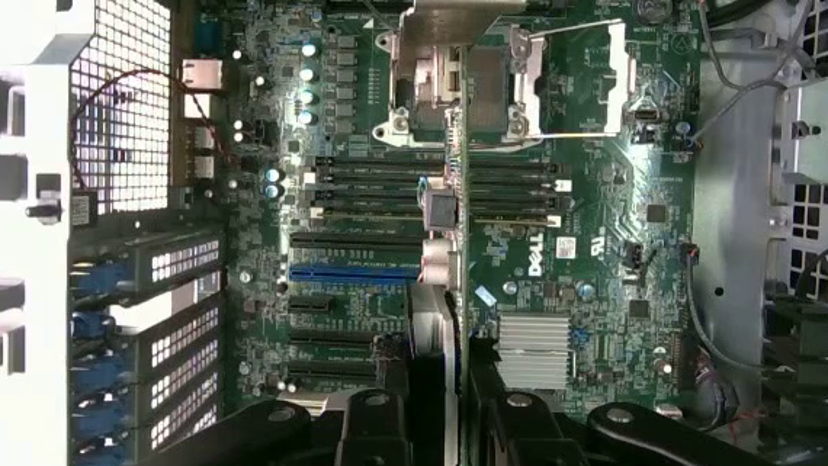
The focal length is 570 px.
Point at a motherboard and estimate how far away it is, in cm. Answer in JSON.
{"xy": [573, 97], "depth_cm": 34.4}
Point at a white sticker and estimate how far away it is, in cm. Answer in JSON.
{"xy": [567, 244], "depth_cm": 34.7}
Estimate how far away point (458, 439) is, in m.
0.131
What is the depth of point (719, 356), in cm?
34.3
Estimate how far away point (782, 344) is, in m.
0.283
